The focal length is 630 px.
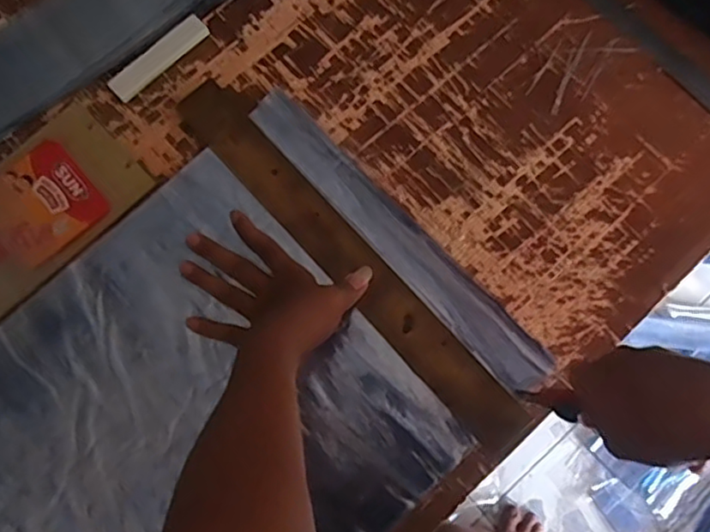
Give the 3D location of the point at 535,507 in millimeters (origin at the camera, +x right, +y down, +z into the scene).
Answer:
(391, 523, 1368)

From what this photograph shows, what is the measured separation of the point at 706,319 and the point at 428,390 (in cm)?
115.7

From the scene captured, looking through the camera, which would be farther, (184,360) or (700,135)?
(700,135)

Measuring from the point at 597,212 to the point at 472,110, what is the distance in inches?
6.18

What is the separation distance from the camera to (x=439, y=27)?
2.147ft

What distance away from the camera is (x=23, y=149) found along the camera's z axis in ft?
2.032

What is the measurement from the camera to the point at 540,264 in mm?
596

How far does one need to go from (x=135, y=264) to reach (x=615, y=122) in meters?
0.487

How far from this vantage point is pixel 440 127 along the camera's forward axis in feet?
2.057

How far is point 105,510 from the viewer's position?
53.5 centimetres

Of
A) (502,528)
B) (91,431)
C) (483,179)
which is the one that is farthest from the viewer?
(502,528)

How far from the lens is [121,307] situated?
578 mm

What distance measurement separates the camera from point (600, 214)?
0.608 m

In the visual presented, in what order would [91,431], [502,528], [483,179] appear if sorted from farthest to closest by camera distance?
[502,528]
[483,179]
[91,431]

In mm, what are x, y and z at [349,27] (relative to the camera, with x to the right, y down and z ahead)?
(-6, -247, 656)

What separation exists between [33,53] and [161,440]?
418 millimetres

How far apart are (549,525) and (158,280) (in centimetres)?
112.0

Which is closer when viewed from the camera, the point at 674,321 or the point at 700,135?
the point at 700,135

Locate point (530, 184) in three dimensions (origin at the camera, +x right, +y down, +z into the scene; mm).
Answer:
(170, -79, 612)

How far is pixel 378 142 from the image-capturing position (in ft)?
2.050

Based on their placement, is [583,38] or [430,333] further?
[583,38]

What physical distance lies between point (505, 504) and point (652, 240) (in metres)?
0.940

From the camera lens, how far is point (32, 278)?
1.917 ft
